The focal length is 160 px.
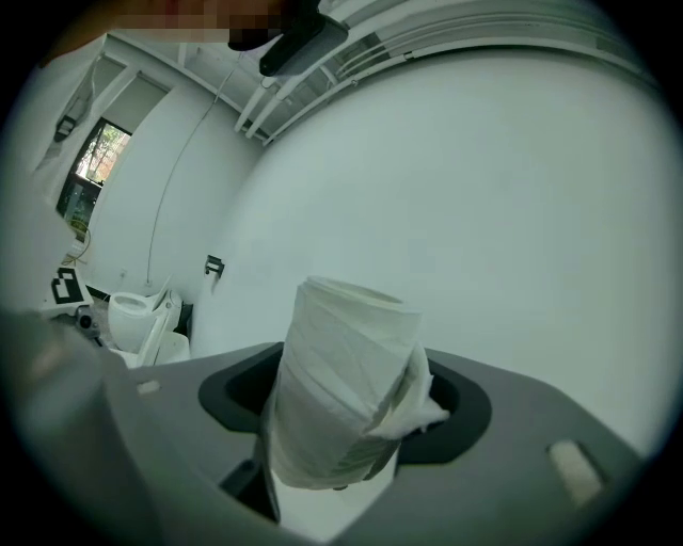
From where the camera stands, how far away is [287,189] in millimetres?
689

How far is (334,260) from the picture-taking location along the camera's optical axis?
355 millimetres

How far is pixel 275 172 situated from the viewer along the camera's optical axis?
96.0cm

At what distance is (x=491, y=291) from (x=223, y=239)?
68.16 inches

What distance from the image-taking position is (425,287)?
227 millimetres

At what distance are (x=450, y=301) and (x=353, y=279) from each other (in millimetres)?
171

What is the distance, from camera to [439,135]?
11.66 inches

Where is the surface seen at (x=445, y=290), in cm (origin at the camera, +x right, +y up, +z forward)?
(14.7, -2.9, 20.8)

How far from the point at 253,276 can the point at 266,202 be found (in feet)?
1.559

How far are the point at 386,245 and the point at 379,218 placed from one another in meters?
0.071

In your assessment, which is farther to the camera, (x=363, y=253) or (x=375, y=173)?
(x=375, y=173)

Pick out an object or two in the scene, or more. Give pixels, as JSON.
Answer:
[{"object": "roll", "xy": [342, 384]}]

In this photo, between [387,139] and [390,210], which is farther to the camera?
[387,139]

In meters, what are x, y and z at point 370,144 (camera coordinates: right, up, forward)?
(0.090, 0.404, 0.436)

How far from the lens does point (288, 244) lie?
1.625 ft

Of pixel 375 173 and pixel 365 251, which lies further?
pixel 375 173

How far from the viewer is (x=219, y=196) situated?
1.642 meters

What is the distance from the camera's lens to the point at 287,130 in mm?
1547
